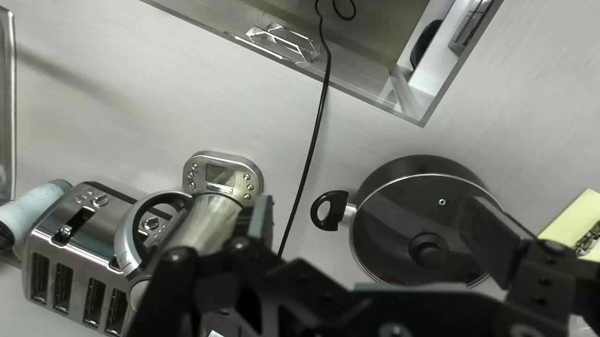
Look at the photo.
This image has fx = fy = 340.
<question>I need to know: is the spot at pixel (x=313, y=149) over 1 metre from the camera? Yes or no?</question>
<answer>No</answer>
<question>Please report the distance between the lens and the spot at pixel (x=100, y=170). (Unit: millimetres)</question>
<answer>770 millimetres or so.</answer>
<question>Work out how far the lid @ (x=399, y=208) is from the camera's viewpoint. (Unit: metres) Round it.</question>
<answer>I'd estimate 0.55 metres.</answer>
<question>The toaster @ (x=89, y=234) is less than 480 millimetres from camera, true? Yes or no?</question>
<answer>No</answer>
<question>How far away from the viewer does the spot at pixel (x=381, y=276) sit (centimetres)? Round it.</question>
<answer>Somewhere near 63 centimetres.</answer>
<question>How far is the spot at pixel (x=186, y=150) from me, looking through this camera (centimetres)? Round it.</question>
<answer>Roughly 71 centimetres.</answer>
